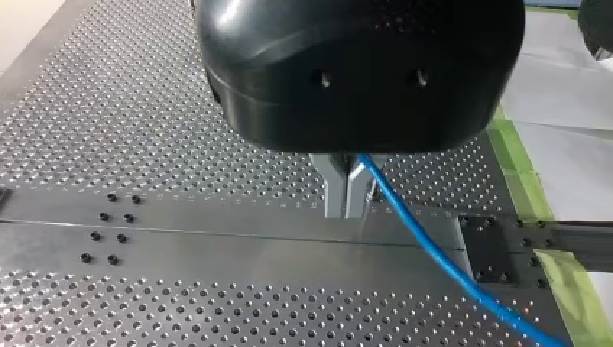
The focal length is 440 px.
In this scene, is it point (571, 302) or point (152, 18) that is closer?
point (571, 302)

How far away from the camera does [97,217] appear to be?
540 millimetres

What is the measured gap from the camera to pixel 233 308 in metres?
0.47

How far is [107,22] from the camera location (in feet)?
2.78

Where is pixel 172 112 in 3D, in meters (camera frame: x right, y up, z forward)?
(-0.216, 0.117, 0.684)

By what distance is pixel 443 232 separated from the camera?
1.849ft

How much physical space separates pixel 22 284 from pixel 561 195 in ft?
2.25

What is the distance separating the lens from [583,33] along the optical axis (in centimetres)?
99.2

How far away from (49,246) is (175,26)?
51.5 centimetres

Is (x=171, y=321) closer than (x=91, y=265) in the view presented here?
Yes

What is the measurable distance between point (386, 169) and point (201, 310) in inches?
12.54

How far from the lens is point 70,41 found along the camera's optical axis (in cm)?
79.3

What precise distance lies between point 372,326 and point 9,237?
1.405ft

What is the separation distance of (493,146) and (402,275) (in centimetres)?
29.3

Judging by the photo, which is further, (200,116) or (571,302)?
(200,116)

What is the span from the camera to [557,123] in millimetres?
738

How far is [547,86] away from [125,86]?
2.474ft

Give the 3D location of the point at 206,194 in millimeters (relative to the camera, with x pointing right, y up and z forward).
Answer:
(-139, -10, 578)

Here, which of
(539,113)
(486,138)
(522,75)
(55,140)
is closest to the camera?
(55,140)

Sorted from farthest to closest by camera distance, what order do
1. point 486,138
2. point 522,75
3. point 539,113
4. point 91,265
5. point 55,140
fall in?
point 522,75 → point 539,113 → point 486,138 → point 55,140 → point 91,265

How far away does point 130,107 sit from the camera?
2.244ft

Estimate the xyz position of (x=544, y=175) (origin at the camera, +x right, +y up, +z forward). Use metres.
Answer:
(0.341, 0.017, 0.647)

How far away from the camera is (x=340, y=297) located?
1.611 feet
